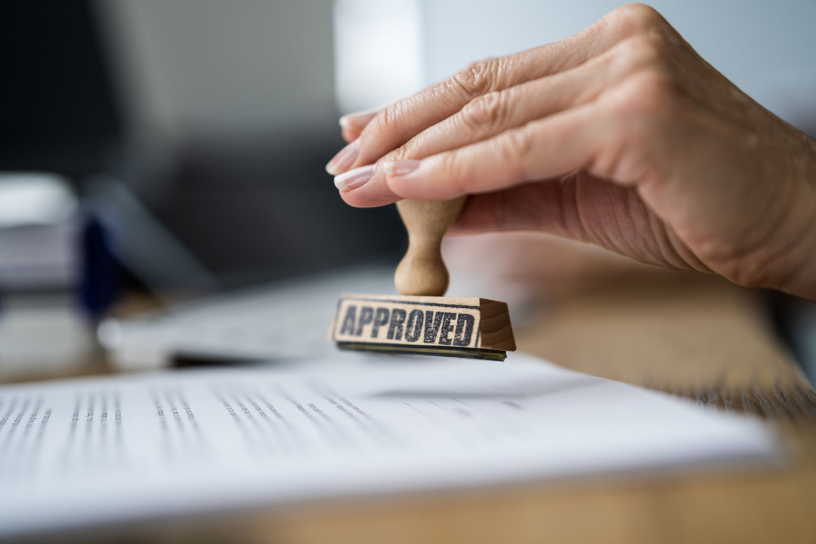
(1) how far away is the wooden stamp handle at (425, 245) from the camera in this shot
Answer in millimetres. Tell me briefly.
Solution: The camera sees the wooden stamp handle at (425, 245) at a depth of 309 millimetres.
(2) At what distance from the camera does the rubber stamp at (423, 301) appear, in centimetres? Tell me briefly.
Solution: Looking through the camera, the rubber stamp at (423, 301) is about 27.8 centimetres away.
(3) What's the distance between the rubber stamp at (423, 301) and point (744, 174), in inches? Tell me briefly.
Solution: Taking depth into account, the rubber stamp at (423, 301) and point (744, 174) are 4.2 inches apart.
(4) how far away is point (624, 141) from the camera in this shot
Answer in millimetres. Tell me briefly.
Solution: Looking through the camera, point (624, 141) is about 252 millimetres away.
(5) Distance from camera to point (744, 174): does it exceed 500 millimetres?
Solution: No.
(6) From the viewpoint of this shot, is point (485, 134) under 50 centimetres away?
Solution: Yes.
